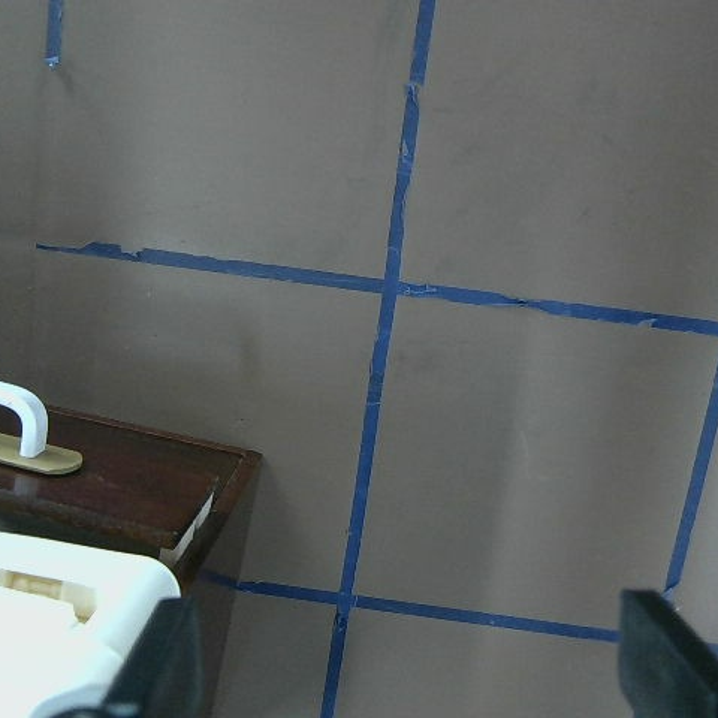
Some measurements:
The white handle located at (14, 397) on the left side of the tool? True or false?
True.

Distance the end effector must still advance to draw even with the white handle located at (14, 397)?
~7.2 in.

